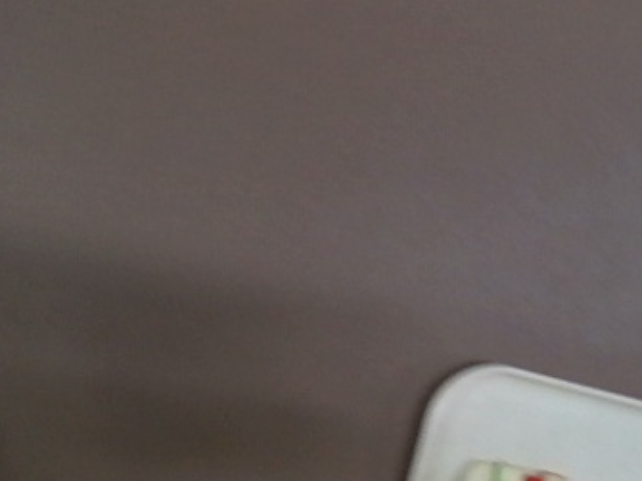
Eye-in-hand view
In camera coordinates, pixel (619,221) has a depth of 14.1 in.
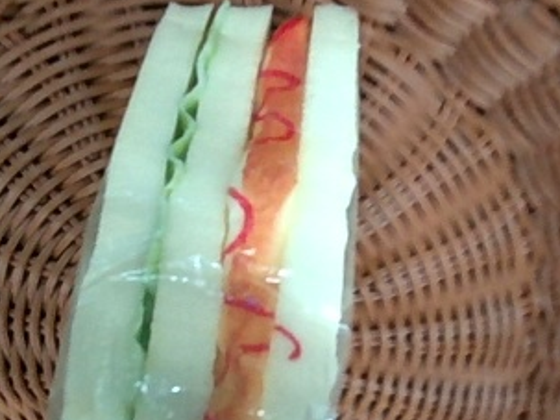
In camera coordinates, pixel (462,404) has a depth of 9.1 in.
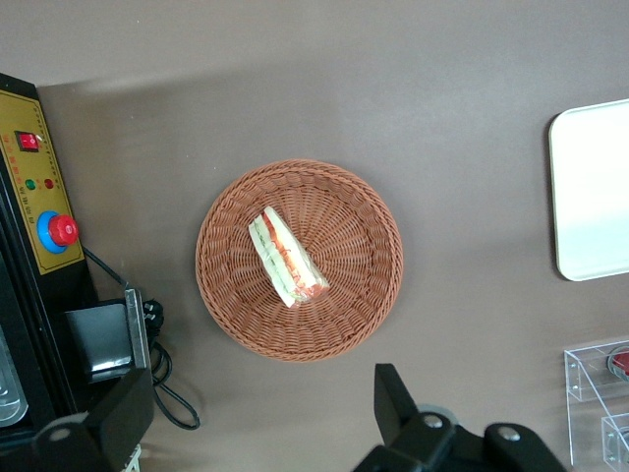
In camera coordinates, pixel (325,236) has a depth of 22.6 in.
